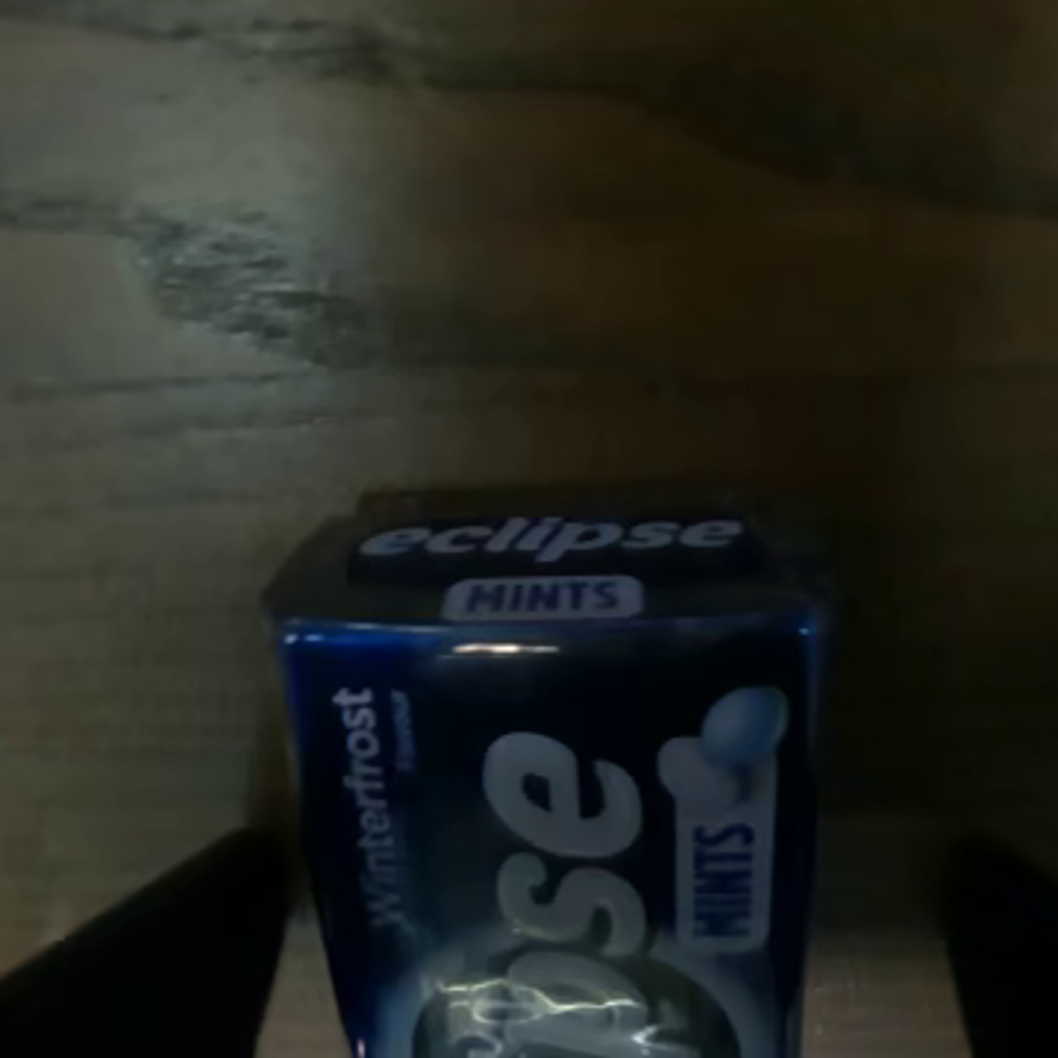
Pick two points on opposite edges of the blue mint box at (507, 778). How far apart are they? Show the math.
True span ≈ 3.7 cm
Opposite edges: (301, 778), (812, 778)
Span in the image = 812 − 301 = 511 px
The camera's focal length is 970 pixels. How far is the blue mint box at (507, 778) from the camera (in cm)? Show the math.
Distance from the camera = focal length × true span ÷ span in the image = 970 × 3.7 ÷ 511 = 7.0 cm
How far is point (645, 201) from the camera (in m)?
0.077
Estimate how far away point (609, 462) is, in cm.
8.4
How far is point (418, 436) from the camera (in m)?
0.083
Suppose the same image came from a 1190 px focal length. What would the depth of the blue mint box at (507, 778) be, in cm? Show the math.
Distance from the camera = focal length × true span ÷ span in the image = 1190 × 3.7 ÷ 511 = 8.6 cm
